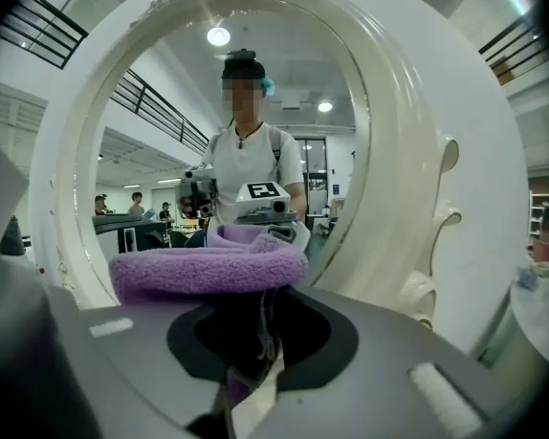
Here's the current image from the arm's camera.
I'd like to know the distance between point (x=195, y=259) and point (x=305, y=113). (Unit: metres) 6.532m
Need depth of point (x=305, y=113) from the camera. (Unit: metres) 4.887m
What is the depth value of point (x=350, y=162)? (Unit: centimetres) 583.8cm
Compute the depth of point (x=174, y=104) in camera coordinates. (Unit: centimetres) 252.6cm
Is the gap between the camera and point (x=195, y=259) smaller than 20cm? yes
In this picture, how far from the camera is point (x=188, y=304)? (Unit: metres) 0.069m
